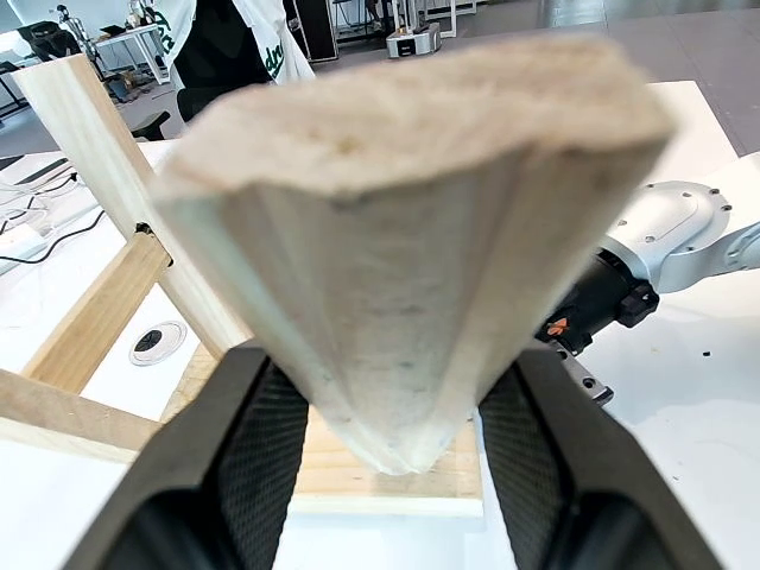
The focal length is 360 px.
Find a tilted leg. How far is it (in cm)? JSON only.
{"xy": [405, 238], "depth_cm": 4.3}
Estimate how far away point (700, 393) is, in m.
0.239
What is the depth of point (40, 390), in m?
0.129
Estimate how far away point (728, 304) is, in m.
0.280
